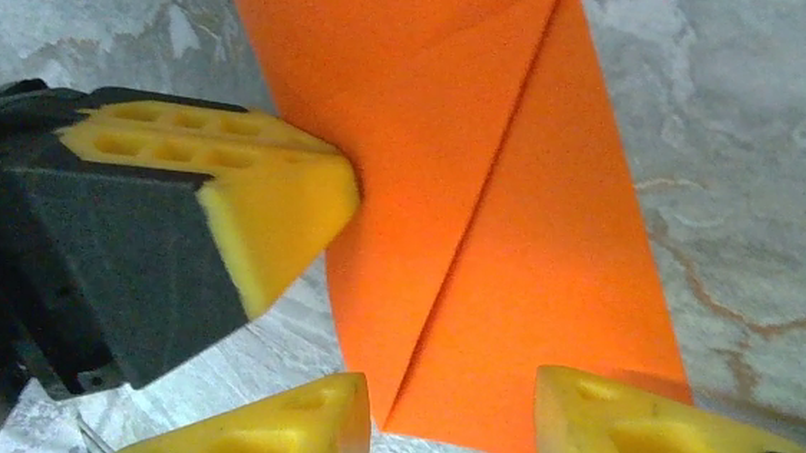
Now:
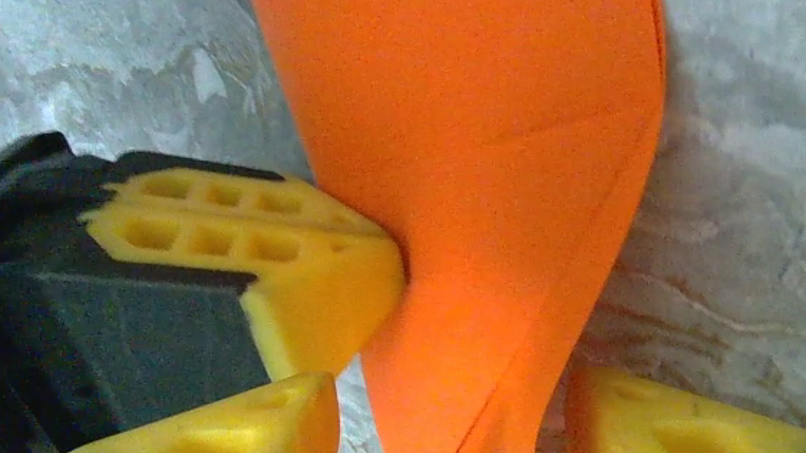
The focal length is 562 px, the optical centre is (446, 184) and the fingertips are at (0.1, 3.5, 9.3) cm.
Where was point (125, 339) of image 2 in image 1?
[97, 234]
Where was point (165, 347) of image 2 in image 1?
[133, 242]
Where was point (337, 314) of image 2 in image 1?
[293, 218]
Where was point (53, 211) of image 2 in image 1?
[32, 130]
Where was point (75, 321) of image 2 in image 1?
[49, 215]
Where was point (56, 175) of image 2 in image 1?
[36, 102]
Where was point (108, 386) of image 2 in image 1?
[85, 284]
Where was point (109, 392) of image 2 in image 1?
[87, 290]
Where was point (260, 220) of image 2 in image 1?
[221, 138]
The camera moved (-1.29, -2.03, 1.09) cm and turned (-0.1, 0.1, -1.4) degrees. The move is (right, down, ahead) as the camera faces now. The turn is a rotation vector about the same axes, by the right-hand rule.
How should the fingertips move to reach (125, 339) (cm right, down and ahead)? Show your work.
Same point in image 1: (97, 234)
Lens distortion: small
Corrected for the turn = (97, 234) rotated by (0.1, -0.1, 1.4) degrees = (95, 225)
Parallax in y = 225 - 339 = -114 px
Pixels from centre = 225 - 184 = 41 px
Depth = (focal length · move down - pixels from centre · move ahead) / parallax = (562 · (-2.03) - 41 · 1.09) / (-114) = (-1140.86 - 44.69) / (-114) = -1185.55 / (-114) = 10.4 cm
Right of the camera = (x - centre x) · depth / focal length = (125 - 446) · 10.4 / 562 = -5.9 cm
Down from the camera = (y - centre y) · depth / focal length = (339 - 184) · 10.4 / 562 = 2.9 cm
From the fingertips = (right, down, depth) - fingertips = (-5.9, 2.9, 10.4) - (0.1, 3.5, 9.3) = (-6.0, -0.6, 1.1) cm
Between the fingers? no
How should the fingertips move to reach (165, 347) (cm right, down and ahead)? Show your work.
Same point in image 1: (133, 242)
Lens distortion: small
Corrected for the turn = (133, 242) rotated by (0.1, -0.1, 1.4) degrees = (130, 233)
Parallax in y = 233 - 347 = -114 px
Pixels from centre = 233 - 184 = 49 px
Depth = (focal length · move down - pixels from centre · move ahead) / parallax = (562 · (-2.03) - 49 · 1.09) / (-114) = (-1140.86 - 53.41) / (-114) = -1194.27 / (-114) = 10.5 cm
Right of the camera = (x - centre x) · depth / focal length = (165 - 446) · 10.5 / 562 = -5.2 cm
Down from the camera = (y - centre y) · depth / focal length = (347 - 184) · 10.5 / 562 = 3.0 cm
From the fingertips = (right, down, depth) - fingertips = (-5.2, 3.0, 10.5) - (0.1, 3.5, 9.3) = (-5.3, -0.5, 1.2) cm
Between the fingers? no
